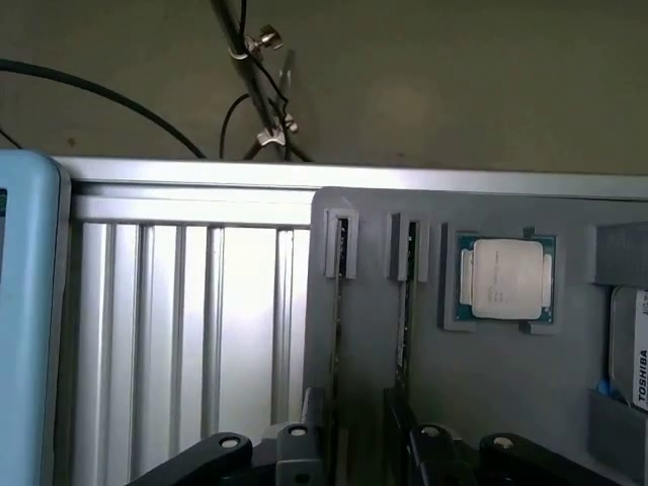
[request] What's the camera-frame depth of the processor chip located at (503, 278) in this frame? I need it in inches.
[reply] approx. 8 inches
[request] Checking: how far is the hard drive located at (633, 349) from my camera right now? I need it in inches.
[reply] approx. 8 inches
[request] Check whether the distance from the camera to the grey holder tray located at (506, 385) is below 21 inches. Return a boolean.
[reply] true
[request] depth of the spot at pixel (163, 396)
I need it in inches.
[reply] approx. 9 inches
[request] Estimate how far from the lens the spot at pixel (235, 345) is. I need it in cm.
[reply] approx. 23 centimetres
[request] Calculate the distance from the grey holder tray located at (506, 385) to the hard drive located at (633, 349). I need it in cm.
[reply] approx. 6 centimetres
